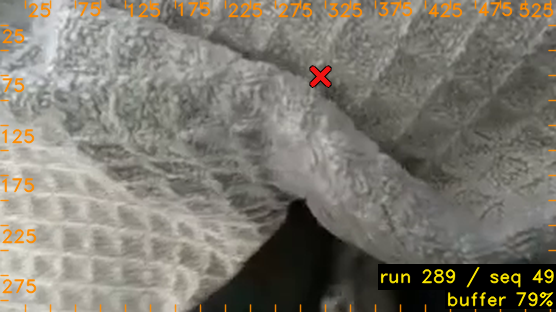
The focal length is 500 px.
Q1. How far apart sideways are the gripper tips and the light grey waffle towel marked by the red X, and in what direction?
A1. Left: 8 mm

